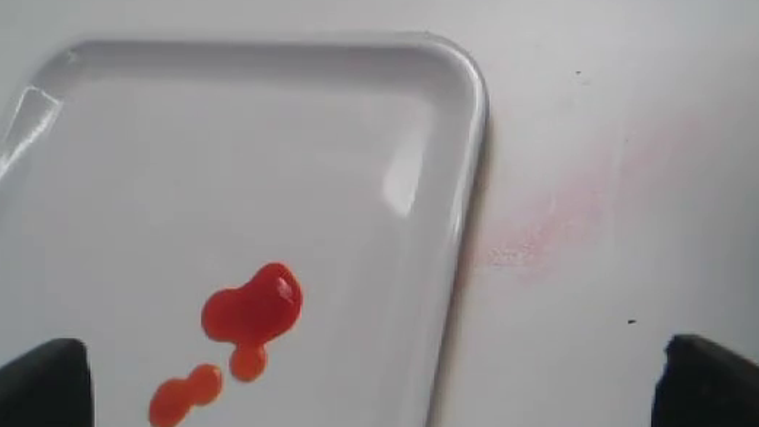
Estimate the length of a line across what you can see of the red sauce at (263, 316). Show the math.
Actual size ~ 2.9 cm
Opposite edges: (225, 342), (300, 292)
Apparent size = sqrt((300 - 225)**2 + (342 - 292)**2) = 90 px
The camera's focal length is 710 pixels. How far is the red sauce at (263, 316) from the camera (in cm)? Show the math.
Distance = focal length * actual size / apparent size = 710 * 2.9 / 90 = 22.9 cm
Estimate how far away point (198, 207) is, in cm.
25.2
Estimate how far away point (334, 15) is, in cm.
27.0
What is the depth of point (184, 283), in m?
0.241
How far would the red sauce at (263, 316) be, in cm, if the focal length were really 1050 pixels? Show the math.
Distance = focal length * actual size / apparent size = 1050 * 2.9 / 90 = 33.8 cm
